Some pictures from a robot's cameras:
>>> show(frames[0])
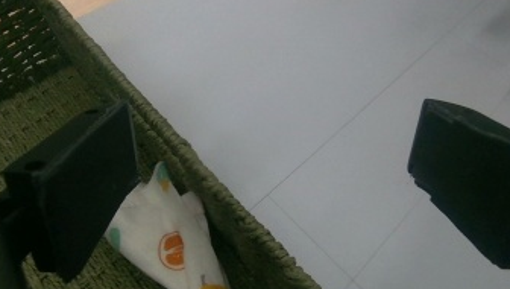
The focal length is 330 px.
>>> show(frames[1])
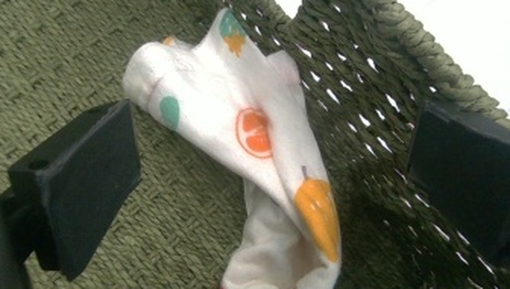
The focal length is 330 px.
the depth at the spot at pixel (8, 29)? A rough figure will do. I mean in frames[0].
28 centimeters or so.
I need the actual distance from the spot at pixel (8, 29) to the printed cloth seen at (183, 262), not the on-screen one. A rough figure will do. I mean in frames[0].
Best guess: 25 centimeters.
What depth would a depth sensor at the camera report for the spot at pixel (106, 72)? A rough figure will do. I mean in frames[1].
Somewhere near 19 centimeters.
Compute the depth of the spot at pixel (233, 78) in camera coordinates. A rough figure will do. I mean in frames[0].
The camera is 34 centimeters from the spot at pixel (233, 78).
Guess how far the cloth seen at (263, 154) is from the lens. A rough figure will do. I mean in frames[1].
Approximately 15 centimeters.
